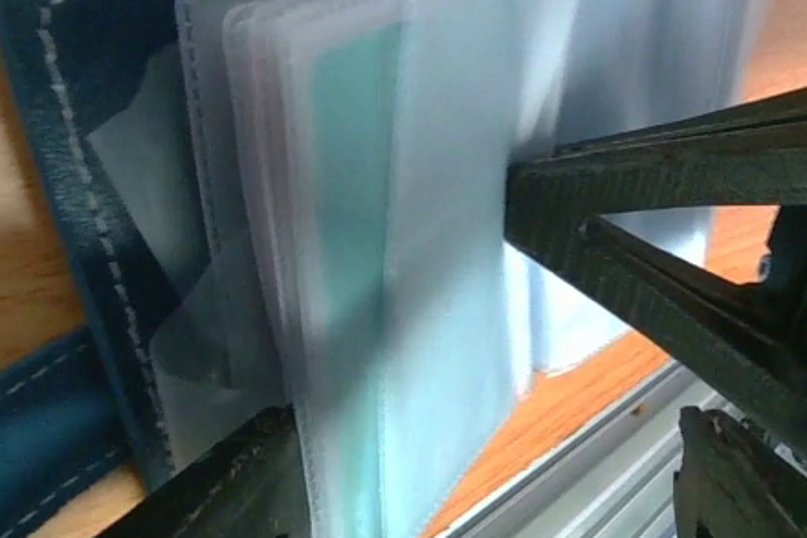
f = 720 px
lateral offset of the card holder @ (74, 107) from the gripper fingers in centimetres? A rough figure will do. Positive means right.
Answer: -4
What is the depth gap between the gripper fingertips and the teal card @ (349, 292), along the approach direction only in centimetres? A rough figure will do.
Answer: 1
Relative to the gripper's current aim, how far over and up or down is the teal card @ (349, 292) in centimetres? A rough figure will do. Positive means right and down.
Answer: -2, -2
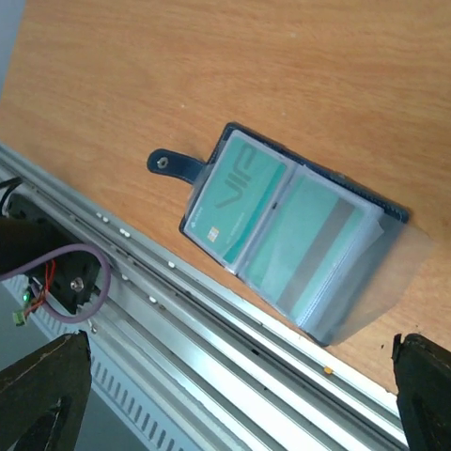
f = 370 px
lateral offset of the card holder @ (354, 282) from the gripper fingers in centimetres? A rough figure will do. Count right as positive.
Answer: 7
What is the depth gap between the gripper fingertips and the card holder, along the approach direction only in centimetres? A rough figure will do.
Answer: 12
